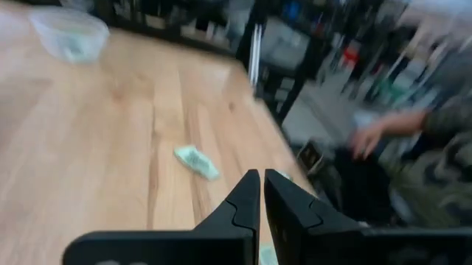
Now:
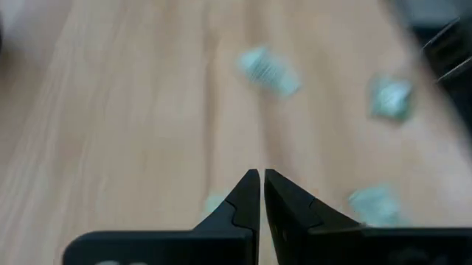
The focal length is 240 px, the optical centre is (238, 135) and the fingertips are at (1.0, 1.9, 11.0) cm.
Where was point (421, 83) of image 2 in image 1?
[297, 177]
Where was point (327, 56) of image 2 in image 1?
[239, 155]
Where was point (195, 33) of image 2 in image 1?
[144, 130]
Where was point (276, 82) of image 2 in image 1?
[204, 168]
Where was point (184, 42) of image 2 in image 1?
[134, 135]
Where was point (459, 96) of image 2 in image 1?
[319, 185]
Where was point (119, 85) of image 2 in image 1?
[75, 162]
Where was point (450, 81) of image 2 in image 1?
[311, 176]
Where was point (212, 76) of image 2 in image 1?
[156, 161]
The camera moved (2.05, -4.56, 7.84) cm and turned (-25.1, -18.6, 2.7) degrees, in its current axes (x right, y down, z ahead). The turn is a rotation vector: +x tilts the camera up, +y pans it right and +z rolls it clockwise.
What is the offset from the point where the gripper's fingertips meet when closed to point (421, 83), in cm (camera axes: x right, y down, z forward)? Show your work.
Same point in image 1: (297, 177)
Lens distortion: small, but there's too little parallax to triangulate reliably
Estimated depth ≈ 25.8 cm
Right of the camera ≈ 20.0 cm
Down from the camera ≈ -5.6 cm
From the fingertips = (right, down, depth) - fingertips = (20.0, -5.6, 25.8) - (1.0, 1.9, 11.0) = (19.0, -7.5, 14.8) cm
Is that point where the fingertips would close? no
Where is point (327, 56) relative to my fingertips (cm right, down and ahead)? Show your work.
Same point in image 1: (239, 155)
Lens distortion: small, but there's too little parallax to triangulate reliably
Estimated depth ≈ 26.3 cm
Right of the camera ≈ 9.9 cm
Down from the camera ≈ -8.7 cm
From the fingertips = (right, down, depth) - fingertips = (9.9, -8.7, 26.3) - (1.0, 1.9, 11.0) = (8.9, -10.6, 15.3) cm
Is that point where the fingertips would close? no
